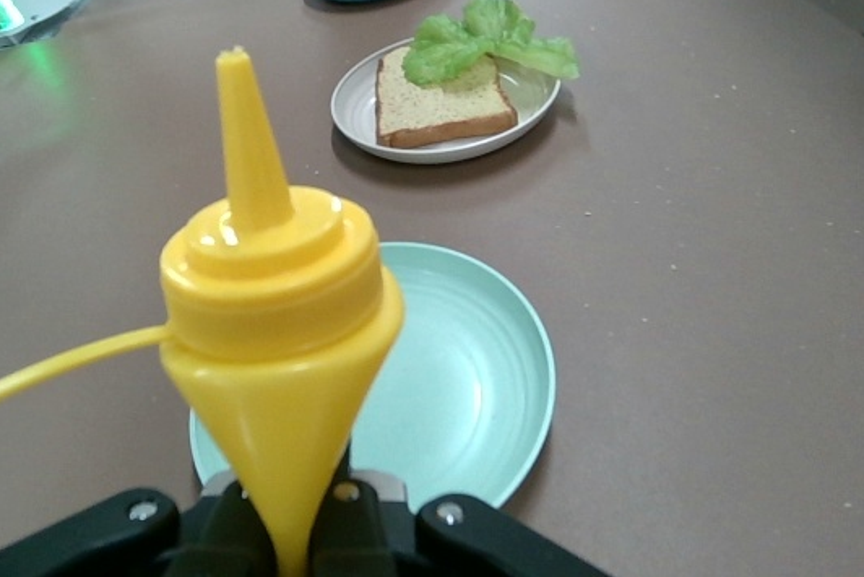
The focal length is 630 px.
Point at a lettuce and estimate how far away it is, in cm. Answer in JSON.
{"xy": [496, 28], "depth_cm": 56.7}
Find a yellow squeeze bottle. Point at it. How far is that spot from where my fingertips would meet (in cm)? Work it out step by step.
Where the fingertips would meet: pixel (319, 446), depth ≈ 16.4 cm
Yellow squeeze bottle: pixel (283, 296), depth ≈ 9.3 cm
Ahead = object depth − fingertip depth = 9.3 − 16.4 = -7.1 cm
Right of the fingertips ≈ -0.1 cm
Down from the fingertips ≈ -4.8 cm
Distance = √(ahead² + right² + down²) = √((-7.1)² + (-0.1)² + (-4.8)²) = 8.6 cm
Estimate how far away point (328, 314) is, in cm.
9.7
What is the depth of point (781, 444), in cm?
29.3
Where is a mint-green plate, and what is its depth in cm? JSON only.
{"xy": [457, 416], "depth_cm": 33.3}
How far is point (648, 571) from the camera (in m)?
0.265
